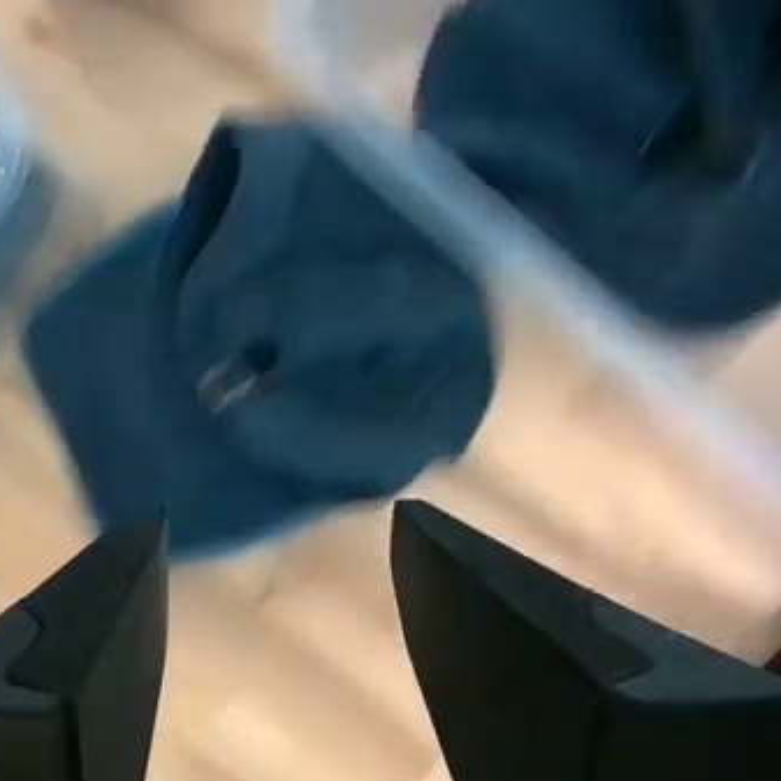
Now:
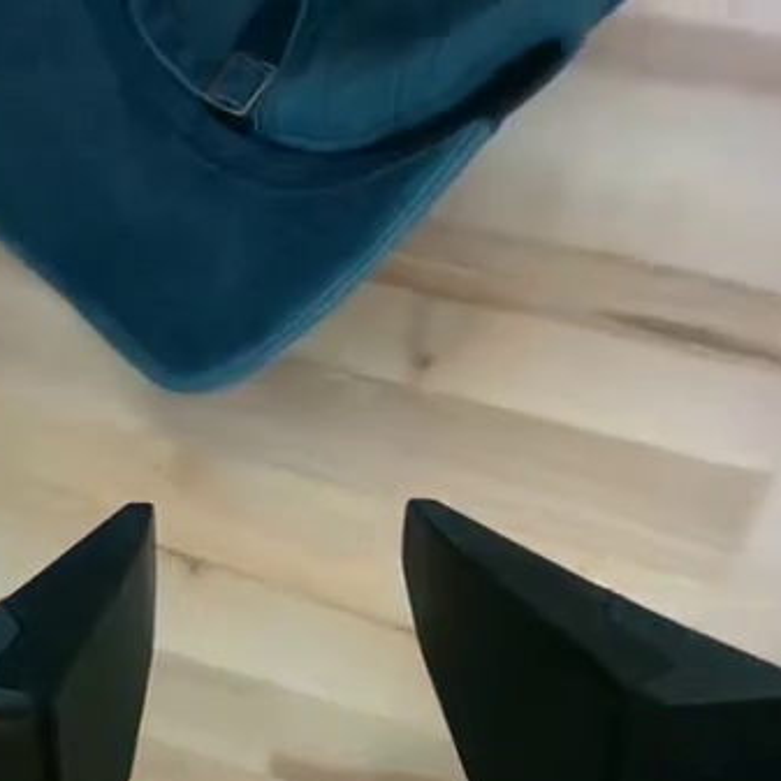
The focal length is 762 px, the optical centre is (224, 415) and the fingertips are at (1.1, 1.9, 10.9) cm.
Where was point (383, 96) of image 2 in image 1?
[293, 444]
